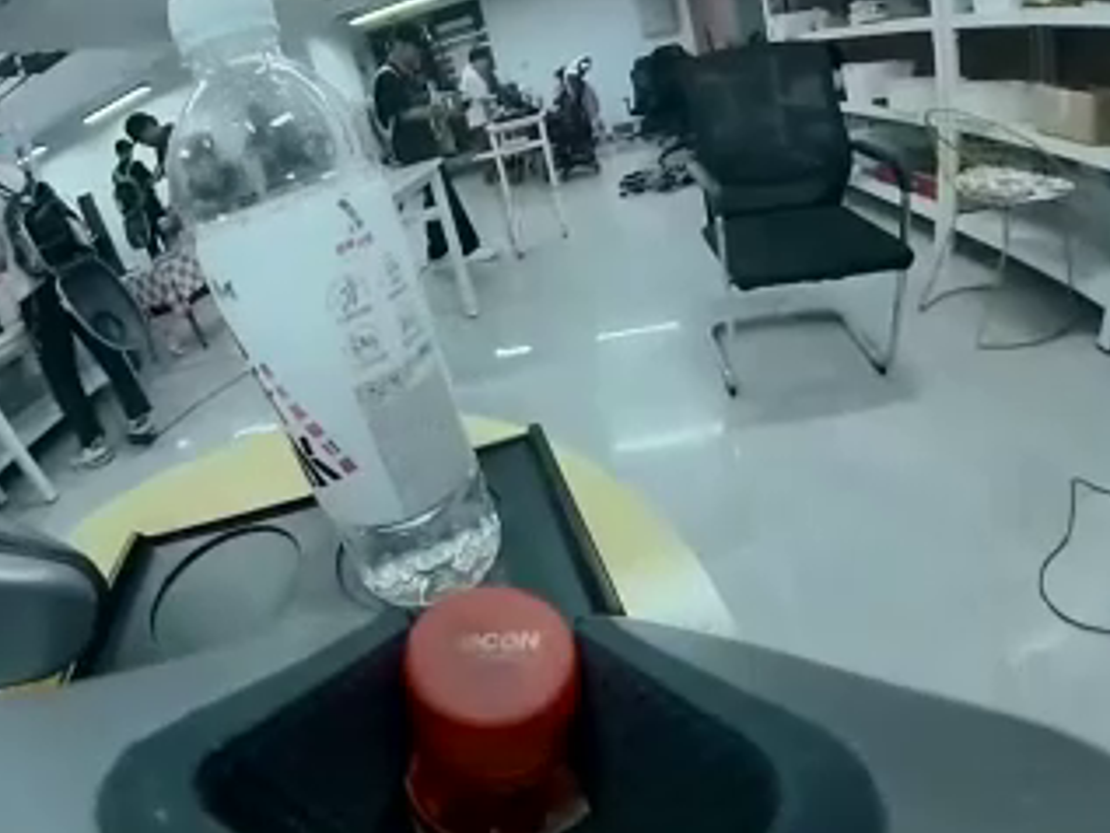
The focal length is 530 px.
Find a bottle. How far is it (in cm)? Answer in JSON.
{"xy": [309, 264], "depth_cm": 13.8}
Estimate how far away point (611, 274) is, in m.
2.600
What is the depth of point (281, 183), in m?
0.131
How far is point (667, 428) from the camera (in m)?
1.475
